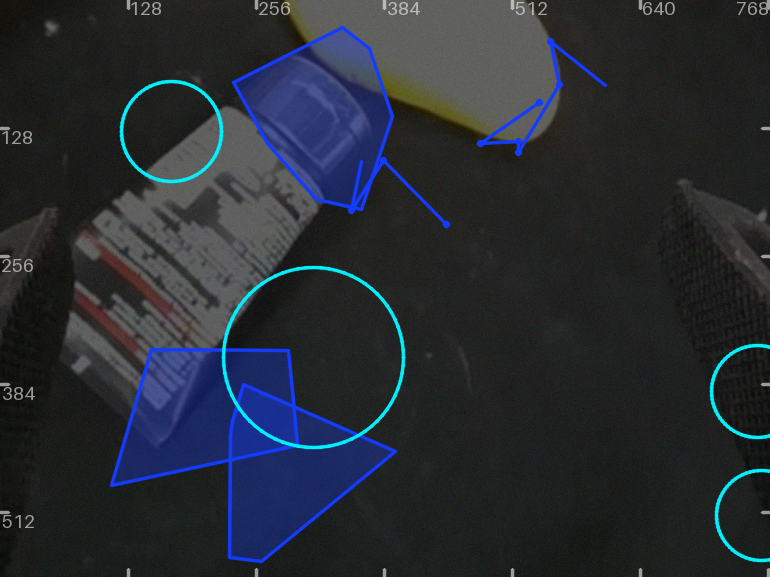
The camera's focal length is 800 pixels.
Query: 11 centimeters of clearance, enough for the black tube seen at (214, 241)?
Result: Yes.
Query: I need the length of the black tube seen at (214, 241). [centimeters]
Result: In real life, the black tube seen at (214, 241) is about 13.0 centimeters long.
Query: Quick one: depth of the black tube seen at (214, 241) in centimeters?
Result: The estimated depth of the black tube seen at (214, 241) from the camera is 26.2 centimeters.
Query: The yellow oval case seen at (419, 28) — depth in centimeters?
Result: The camera is separated from the yellow oval case seen at (419, 28) by 30.0 centimeters.
